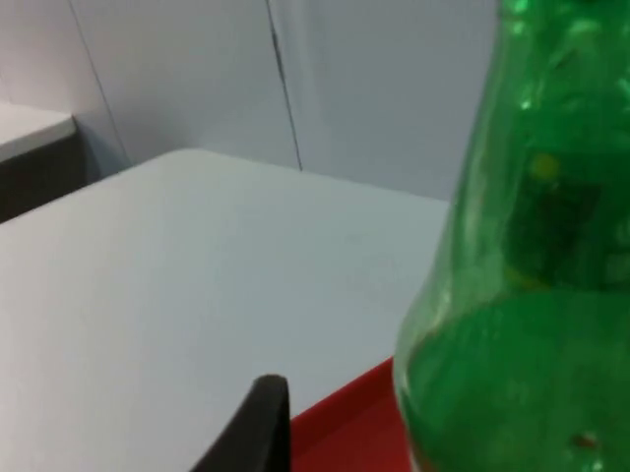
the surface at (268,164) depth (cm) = 65.8
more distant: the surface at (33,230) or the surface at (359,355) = surface at (33,230)
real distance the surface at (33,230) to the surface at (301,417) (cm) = 43.2
